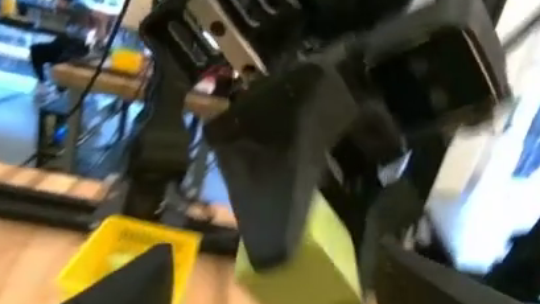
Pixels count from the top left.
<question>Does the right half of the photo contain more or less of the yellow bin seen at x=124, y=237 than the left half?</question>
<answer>less</answer>
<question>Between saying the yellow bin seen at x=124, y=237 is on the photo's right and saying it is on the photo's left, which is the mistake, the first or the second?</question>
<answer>the first</answer>
